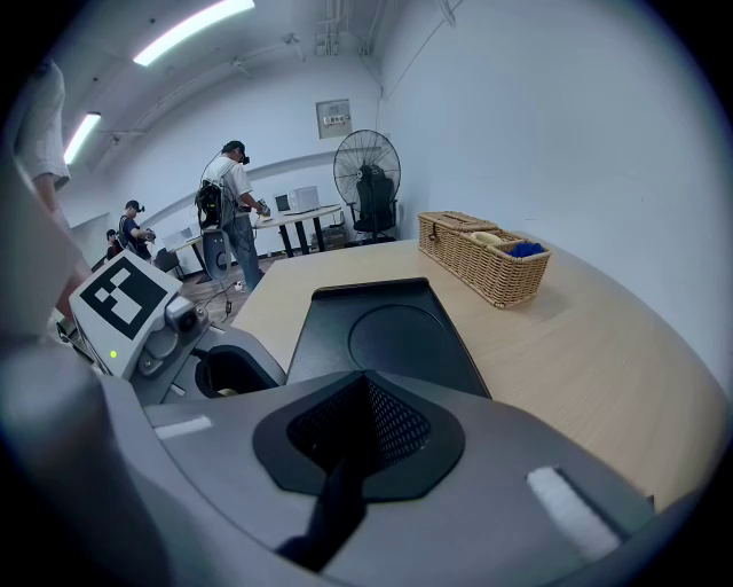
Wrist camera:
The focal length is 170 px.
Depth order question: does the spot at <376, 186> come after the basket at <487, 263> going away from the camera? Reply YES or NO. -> YES
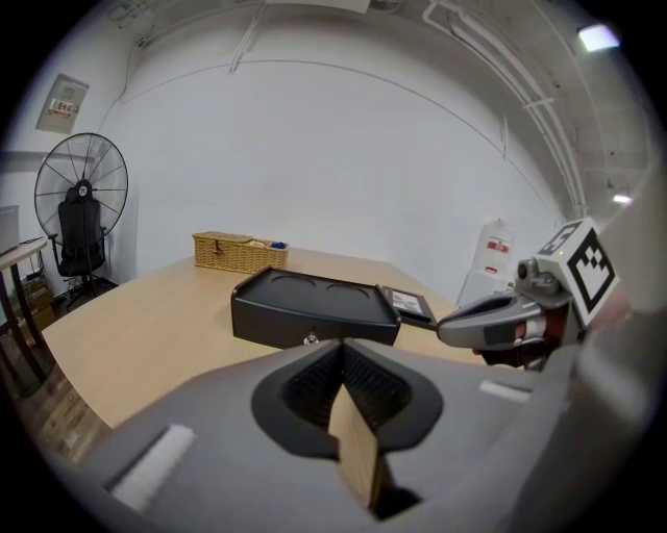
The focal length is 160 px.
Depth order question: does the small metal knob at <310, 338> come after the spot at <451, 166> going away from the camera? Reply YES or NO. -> NO
